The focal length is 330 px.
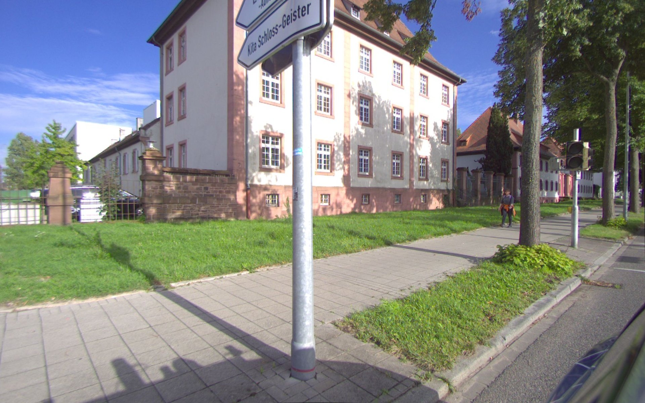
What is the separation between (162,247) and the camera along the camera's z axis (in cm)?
745

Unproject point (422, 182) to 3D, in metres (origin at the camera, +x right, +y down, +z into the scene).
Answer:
(8.38, -1.19, 26.91)

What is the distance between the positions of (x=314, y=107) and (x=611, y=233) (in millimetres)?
13844

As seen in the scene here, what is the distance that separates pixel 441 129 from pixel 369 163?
10.4 m

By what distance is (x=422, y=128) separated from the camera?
27.2m

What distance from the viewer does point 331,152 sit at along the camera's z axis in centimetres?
2008

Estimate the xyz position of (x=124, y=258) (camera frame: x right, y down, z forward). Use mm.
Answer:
(-3856, 1156, 6642)

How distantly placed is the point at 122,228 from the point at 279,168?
8456mm

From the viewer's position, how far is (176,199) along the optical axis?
1363 centimetres

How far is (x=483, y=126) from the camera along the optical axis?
160ft

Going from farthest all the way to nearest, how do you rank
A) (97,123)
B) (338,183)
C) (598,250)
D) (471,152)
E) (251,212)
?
(97,123) > (471,152) > (338,183) > (251,212) > (598,250)

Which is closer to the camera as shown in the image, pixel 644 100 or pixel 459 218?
pixel 459 218

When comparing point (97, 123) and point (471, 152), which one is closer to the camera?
point (471, 152)

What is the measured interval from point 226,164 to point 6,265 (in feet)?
34.6

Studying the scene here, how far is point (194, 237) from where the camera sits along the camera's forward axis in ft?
27.4

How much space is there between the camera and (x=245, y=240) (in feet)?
27.6

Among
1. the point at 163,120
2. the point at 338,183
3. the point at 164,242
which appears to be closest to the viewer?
the point at 164,242

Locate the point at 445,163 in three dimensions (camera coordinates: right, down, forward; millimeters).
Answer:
(11575, -3037, 30293)

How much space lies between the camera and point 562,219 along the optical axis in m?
17.7

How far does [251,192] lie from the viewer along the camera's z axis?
16238 millimetres

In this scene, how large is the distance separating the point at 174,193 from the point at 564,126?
25743 millimetres

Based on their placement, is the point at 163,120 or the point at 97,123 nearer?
the point at 163,120

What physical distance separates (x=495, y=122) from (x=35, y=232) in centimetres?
4454
